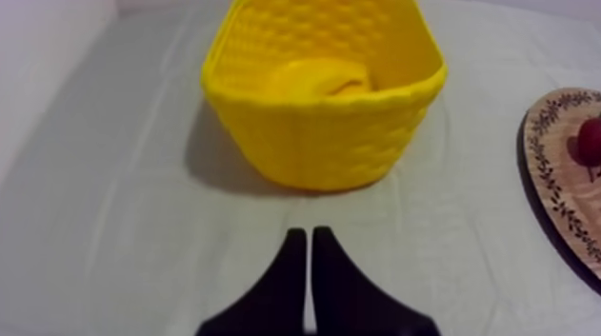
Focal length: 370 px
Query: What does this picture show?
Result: A yellow woven-textured basket with something yellow inside stands on a pale surface, with part of a leaf-patterned round plate and a red fruit at the right and dark gripper fingers at the bottom.
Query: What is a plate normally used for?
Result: Serving or holding food
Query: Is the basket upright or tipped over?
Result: Upright
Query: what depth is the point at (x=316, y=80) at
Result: 44.0 centimetres
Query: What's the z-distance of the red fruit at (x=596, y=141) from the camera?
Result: 30.9 centimetres
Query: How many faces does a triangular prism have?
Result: Five
